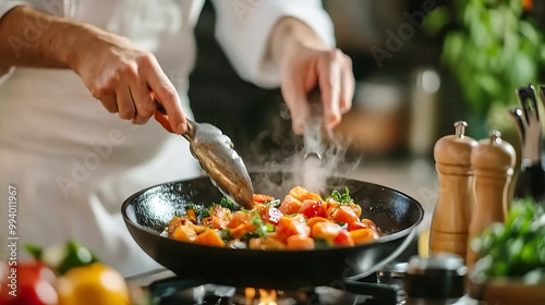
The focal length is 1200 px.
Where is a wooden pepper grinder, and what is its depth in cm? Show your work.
Pixel: (491, 185)
Opposite edges: (470, 269), (499, 133)
Apparent size = sqrt((499 - 470)**2 + (269 - 133)**2) = 139 px
True size ~ 15.1 cm
Depth = focal length * true size / apparent size = 1200 * 15.1 / 139 = 130.4 cm
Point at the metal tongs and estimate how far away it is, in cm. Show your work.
Pixel: (216, 158)
Opposite edges: (156, 100), (253, 205)
Apparent size = sqrt((253 - 156)**2 + (205 - 100)**2) = 143 px
True size ~ 16.8 cm
Depth = focal length * true size / apparent size = 1200 * 16.8 / 143 = 141.0 cm
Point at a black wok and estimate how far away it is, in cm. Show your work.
Pixel: (270, 261)
Opposite edges: (131, 233), (412, 238)
Apparent size = sqrt((412 - 131)**2 + (238 - 233)**2) = 281 px
True size ~ 29.5 cm
Depth = focal length * true size / apparent size = 1200 * 29.5 / 281 = 126.0 cm
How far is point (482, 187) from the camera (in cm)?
131.0
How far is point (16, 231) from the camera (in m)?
1.681
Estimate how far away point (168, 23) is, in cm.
175.0
